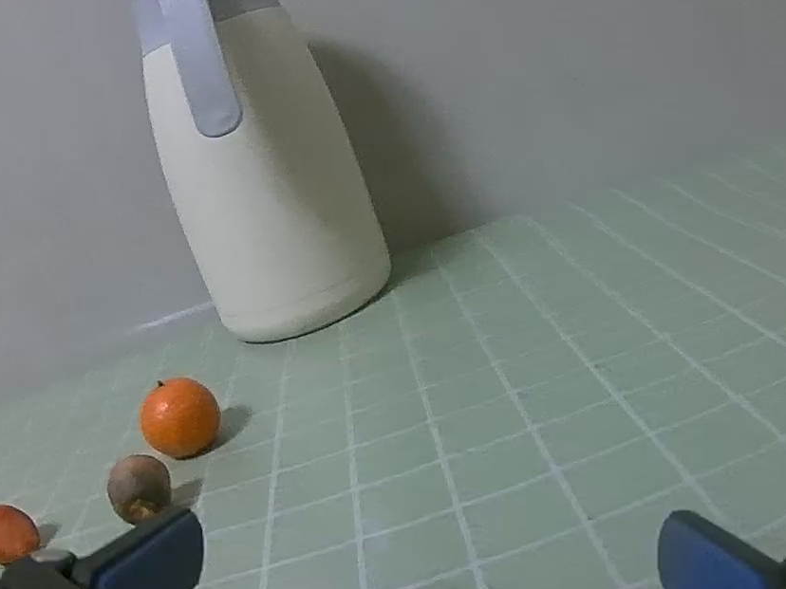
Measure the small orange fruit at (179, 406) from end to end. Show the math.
Real span ~ 4.1 cm
Edge pixels: (179, 377), (179, 458)
Span in pixels = 458 - 377 = 81 px
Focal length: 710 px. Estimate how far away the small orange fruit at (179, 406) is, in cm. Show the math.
Distance from the camera = focal length * real span / span in pixels = 710 * 4.1 / 81 = 35.9 cm
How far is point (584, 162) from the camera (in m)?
0.565
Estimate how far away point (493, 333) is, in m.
0.367
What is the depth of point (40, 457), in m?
0.407
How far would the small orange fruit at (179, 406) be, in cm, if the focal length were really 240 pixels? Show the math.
Distance from the camera = focal length * real span / span in pixels = 240 * 4.1 / 81 = 12.1 cm
